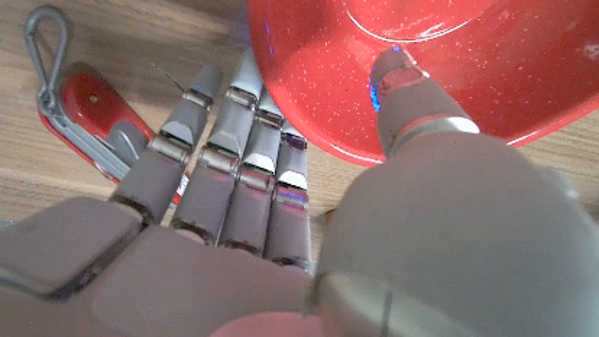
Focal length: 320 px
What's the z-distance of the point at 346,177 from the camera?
10.5 inches

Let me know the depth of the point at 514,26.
6.9 inches

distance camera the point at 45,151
8.4 inches

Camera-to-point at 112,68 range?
6.9 inches

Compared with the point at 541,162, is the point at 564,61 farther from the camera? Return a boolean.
false

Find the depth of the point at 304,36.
5.8 inches

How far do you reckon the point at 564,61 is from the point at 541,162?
5.2 inches

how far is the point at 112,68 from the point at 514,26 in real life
8.4 inches

